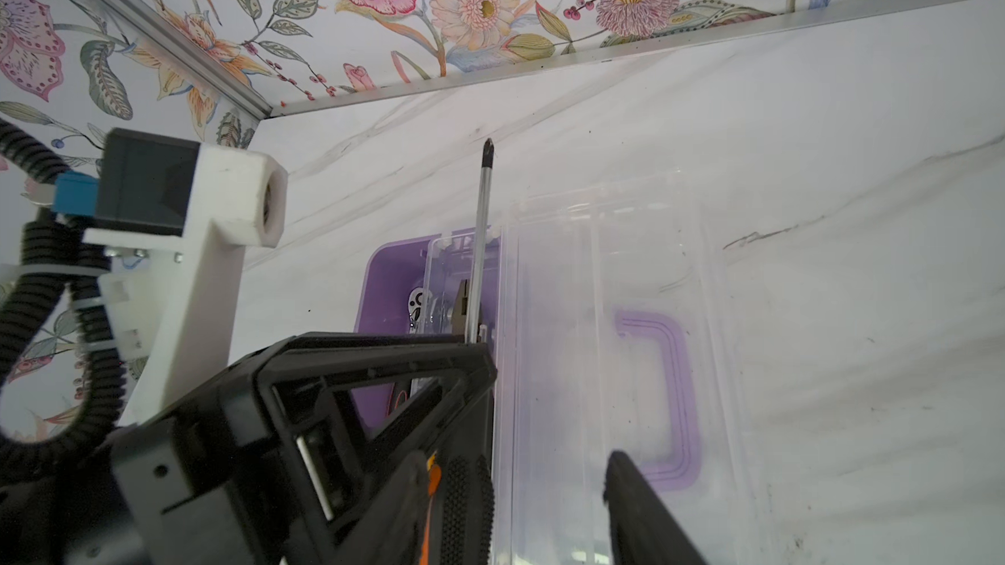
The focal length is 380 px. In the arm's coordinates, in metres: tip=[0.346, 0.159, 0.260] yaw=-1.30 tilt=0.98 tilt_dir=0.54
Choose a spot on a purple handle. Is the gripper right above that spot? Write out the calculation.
Purple handle: pixel (673, 472)
Going straight down, the gripper lands at: (628, 464)
Offset right in the picture ≈ 0.033 m
Offset up in the picture ≈ -0.005 m
Picture right, in the arm's axes = (cos(yaw), sin(yaw)) = (cos(-1.30), sin(-1.30)) = (0.267, -0.964)
Picture up, in the arm's axes = (-sin(yaw), cos(yaw)) = (0.964, 0.267)
Move = offset right × picture right + offset up × picture up = 0.033 × (0.267, -0.964) + (-0.005) × (0.964, 0.267) = (0.004, -0.033) m
Goal = tip + move = (0.346, 0.159) + (0.004, -0.033) = (0.350, 0.126) m
Distance to move = √(0.004² + (-0.033)²) = 0.033 m
Lined up (within 0.02 m)? 0.033 ≥ 0.02, so no
